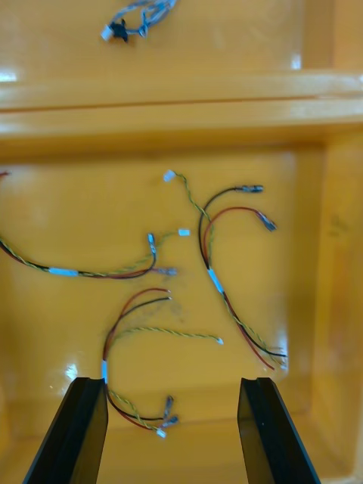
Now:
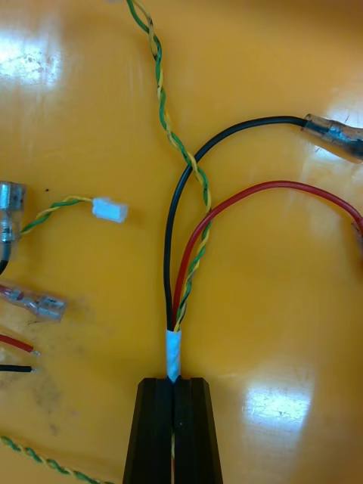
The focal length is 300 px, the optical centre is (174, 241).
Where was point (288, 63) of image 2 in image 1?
[224, 172]
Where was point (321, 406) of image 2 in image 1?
[276, 280]
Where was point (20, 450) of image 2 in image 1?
[172, 332]
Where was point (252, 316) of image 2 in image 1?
[240, 254]
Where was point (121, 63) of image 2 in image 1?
[174, 188]
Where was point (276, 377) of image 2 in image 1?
[256, 274]
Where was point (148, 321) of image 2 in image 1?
[205, 267]
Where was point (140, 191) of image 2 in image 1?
[190, 224]
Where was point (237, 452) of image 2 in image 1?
[252, 309]
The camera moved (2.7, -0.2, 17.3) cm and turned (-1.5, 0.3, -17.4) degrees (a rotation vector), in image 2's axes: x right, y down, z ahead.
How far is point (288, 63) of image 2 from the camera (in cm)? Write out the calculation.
Same point in image 1: (224, 172)
Lens distortion: small
Corrected for the turn = (224, 172) rotated by (1.5, -0.3, 17.4) degrees = (242, 182)
Parallax in y = 182 - 63 = 119 px
Pixels from centre = 182 - 241 = -59 px
Depth = (focal length × move down - pixels from centre × move ahead) / parallax = (300 × (-0.2) - (-59) × 17.3) / 119 = (-60 - (-1020.7)) / 119 = 960.7 / 119 = 8.1 cm
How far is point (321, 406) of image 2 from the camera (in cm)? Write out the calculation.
Same point in image 1: (276, 280)
Lens distortion: small
Corrected for the turn = (276, 280) rotated by (1.5, -0.3, 17.4) degrees = (259, 300)
Parallax in y = 300 - 406 = -106 px
Pixels from centre = 300 - 241 = 59 px
Depth = (focal length × move down - pixels from centre × move ahead) / parallax = (300 × (-0.2) - 59 × 17.3) / (-106) = (-60 - 1020.7) / (-106) = -1080.7 / (-106) = 10.2 cm
